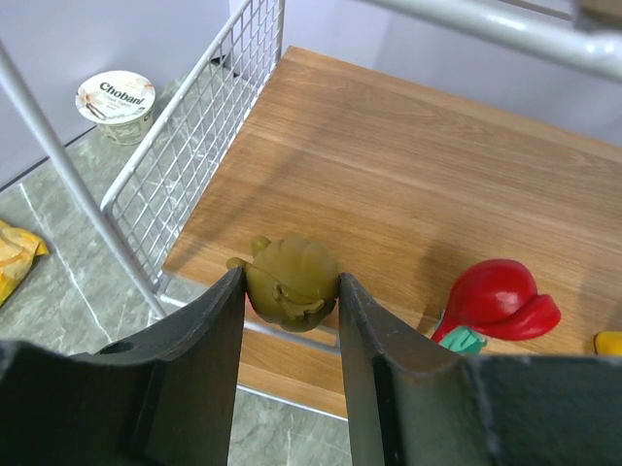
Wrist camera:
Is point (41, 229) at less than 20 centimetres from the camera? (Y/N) N
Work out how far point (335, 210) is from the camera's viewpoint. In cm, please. 21.0 centimetres, roughly.
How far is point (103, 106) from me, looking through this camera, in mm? I'd say 478 millimetres.
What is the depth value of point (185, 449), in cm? 7.5 centimetres or so.
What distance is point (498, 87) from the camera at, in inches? The depth is 16.6 inches.
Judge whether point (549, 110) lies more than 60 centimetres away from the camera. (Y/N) N
